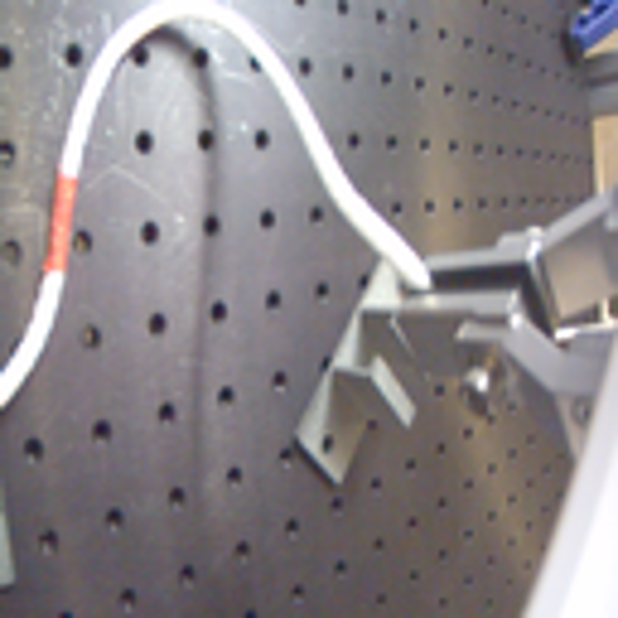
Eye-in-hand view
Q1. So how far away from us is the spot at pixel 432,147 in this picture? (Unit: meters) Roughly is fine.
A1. That's 0.26 meters.

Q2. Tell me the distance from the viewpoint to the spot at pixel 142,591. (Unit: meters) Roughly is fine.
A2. Depth: 0.17 meters.

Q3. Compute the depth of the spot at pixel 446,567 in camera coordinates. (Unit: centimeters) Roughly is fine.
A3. 28 centimeters or so.

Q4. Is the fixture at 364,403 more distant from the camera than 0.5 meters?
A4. Nope

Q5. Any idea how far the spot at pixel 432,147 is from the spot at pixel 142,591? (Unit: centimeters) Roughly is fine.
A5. Close to 21 centimeters.

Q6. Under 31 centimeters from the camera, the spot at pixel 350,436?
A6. Yep

